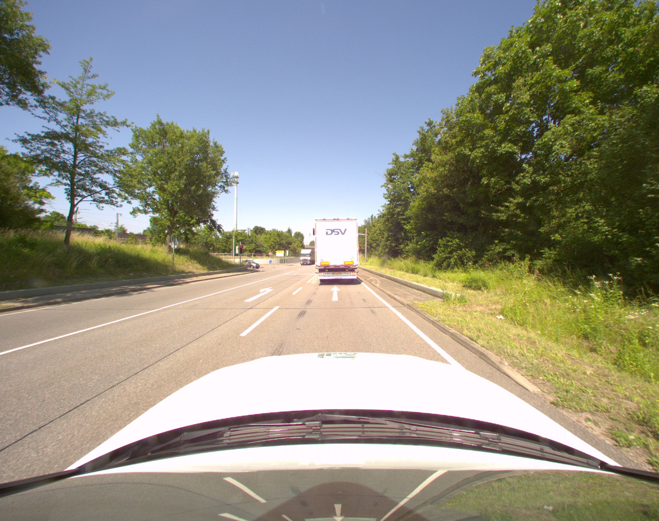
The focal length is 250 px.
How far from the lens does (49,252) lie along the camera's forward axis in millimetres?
13247

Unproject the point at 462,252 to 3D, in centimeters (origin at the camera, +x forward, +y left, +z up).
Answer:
(1259, -656, 33)

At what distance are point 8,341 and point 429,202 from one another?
56.7ft

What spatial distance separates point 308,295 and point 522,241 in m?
8.96

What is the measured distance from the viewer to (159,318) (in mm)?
6717

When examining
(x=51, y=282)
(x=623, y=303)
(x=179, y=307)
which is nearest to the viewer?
(x=623, y=303)

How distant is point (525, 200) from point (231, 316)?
11526 millimetres

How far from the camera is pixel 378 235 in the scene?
40.7 metres

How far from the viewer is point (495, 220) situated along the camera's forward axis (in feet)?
36.5

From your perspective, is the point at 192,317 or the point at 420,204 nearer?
the point at 192,317

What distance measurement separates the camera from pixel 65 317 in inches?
274

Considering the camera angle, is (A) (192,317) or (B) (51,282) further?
(B) (51,282)

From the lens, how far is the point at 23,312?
766 centimetres

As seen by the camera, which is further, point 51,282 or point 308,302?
point 51,282

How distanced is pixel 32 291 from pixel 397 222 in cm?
2520

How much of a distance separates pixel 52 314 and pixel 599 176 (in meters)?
15.5

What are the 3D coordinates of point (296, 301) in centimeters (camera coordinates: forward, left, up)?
(934, 142, -158)

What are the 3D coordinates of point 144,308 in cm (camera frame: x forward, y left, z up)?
(821, 631, -164)

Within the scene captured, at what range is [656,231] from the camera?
5.12 m

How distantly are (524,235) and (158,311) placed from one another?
14.3 meters

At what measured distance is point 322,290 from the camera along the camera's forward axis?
12447mm

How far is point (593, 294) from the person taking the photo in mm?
5748

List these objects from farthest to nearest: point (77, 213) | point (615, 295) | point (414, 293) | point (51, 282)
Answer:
point (77, 213), point (51, 282), point (414, 293), point (615, 295)
